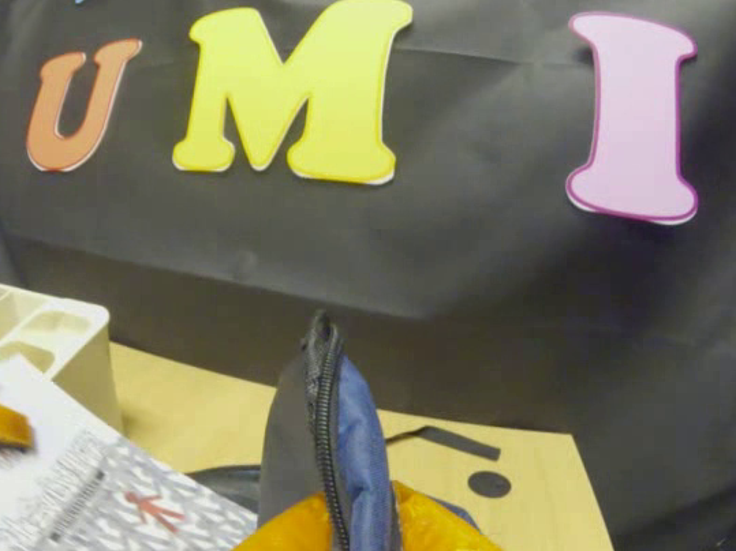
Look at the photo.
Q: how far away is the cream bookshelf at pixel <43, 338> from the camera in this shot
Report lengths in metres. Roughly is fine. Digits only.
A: 0.37
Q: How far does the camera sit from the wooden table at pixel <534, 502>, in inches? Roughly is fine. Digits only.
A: 17
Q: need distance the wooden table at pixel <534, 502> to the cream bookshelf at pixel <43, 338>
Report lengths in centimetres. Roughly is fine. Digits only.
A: 60
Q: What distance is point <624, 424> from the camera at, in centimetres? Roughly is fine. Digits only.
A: 50
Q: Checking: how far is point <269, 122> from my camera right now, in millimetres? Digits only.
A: 561
